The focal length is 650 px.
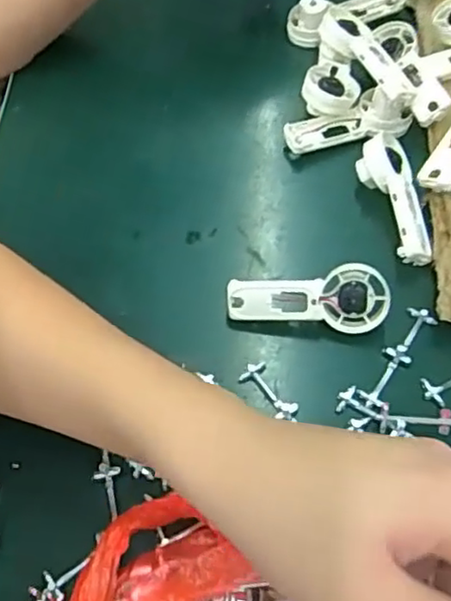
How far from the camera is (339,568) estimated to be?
0.22 metres

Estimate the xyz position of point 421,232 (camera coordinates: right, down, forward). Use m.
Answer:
(0.120, -0.041, 0.412)

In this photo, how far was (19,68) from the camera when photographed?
53.8 cm

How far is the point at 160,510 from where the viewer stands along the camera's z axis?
31.7cm

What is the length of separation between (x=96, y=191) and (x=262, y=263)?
0.13 meters

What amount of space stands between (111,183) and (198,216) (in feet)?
0.23

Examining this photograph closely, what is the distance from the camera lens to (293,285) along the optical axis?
385mm

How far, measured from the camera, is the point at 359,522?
0.22 m

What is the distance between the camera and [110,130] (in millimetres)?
510

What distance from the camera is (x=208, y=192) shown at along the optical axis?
0.46 metres

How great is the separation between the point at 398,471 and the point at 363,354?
0.17m

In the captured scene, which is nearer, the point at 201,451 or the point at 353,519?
the point at 353,519

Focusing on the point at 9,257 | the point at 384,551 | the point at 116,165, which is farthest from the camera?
the point at 116,165

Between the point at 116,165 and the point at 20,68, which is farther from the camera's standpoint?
the point at 20,68

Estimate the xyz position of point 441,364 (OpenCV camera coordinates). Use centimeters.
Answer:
(12.5, 3.8, 38.6)

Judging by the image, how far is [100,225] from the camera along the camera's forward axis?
17.29 inches

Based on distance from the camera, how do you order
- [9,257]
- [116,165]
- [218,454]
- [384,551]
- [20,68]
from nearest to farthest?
[384,551], [218,454], [9,257], [116,165], [20,68]

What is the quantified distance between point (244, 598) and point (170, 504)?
0.188 ft

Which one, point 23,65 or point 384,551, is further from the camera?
point 23,65

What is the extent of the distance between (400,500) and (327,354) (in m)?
0.18

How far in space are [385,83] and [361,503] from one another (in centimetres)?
32.3

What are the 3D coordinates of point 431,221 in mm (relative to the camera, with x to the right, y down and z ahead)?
(133, -50, 434)

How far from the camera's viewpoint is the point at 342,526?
0.22 meters
